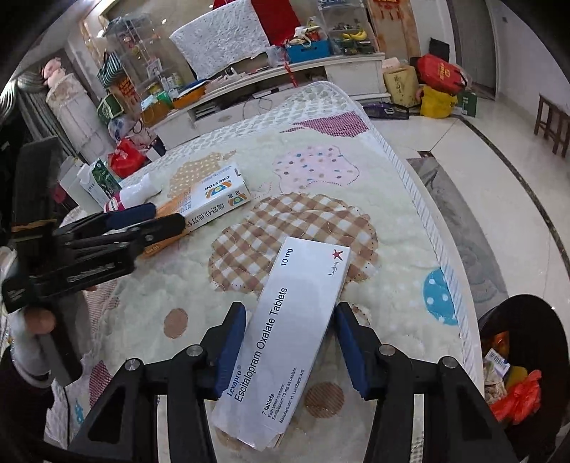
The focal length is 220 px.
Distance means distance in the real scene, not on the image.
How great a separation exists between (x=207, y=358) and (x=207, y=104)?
193.3 cm

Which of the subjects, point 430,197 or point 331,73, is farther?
point 331,73

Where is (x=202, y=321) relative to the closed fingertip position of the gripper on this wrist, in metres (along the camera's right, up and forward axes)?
(-0.064, -0.014, 0.021)

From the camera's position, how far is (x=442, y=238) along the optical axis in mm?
135

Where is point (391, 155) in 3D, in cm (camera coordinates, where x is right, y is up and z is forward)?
(11.1, 10.4, 19.7)

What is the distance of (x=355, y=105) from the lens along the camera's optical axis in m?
0.284

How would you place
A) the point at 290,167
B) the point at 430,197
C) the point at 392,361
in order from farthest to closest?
the point at 290,167 > the point at 430,197 > the point at 392,361

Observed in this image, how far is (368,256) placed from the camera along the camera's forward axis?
14.1cm

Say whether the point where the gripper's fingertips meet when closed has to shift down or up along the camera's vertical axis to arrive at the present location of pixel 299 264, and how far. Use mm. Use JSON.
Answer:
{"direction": "up", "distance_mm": 30}

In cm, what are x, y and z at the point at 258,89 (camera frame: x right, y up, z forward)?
(-22.6, 129.6, 137.5)

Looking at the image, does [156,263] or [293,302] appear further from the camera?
[156,263]

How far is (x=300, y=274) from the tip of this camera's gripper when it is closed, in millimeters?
25

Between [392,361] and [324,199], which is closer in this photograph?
[392,361]

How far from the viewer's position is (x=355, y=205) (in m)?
0.170

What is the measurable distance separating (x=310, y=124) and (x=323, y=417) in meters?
0.345

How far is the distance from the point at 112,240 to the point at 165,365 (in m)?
0.105

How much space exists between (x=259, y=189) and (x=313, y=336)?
162mm

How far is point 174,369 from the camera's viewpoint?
0.203 feet

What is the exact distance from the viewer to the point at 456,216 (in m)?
0.666

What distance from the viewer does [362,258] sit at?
142 mm

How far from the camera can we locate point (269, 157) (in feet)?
0.844

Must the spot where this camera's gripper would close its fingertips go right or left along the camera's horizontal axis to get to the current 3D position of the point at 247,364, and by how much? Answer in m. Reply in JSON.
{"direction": "left", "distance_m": 0.023}

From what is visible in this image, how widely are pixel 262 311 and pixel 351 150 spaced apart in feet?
0.636

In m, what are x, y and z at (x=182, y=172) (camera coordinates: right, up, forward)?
(-0.169, 0.132, 0.314)

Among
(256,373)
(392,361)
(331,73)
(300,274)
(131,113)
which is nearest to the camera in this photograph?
(392,361)

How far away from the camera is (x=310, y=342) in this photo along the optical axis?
109mm

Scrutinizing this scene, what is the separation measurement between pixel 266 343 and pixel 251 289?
0.049m
